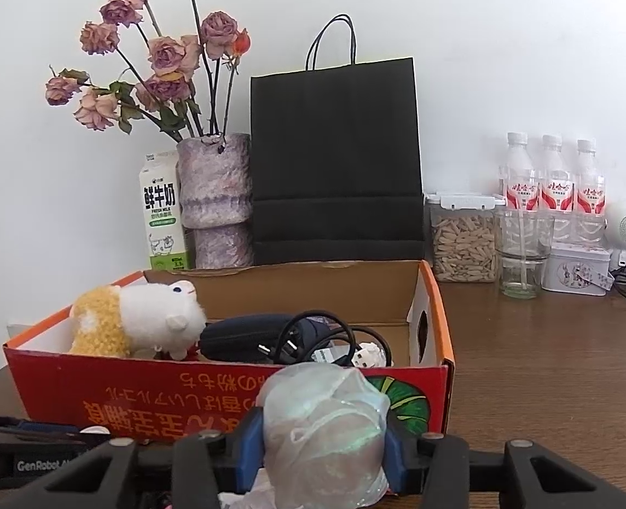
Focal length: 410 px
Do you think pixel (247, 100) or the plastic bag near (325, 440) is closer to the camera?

The nearer one is the plastic bag near (325, 440).

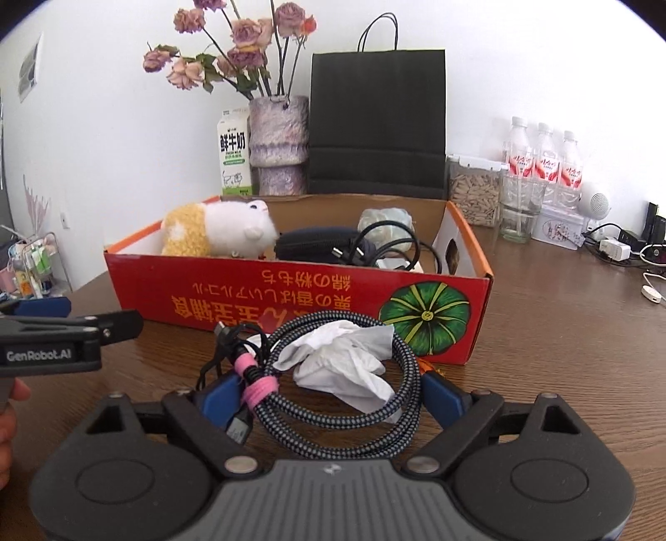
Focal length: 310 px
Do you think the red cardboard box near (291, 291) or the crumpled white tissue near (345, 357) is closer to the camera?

The nearer one is the crumpled white tissue.

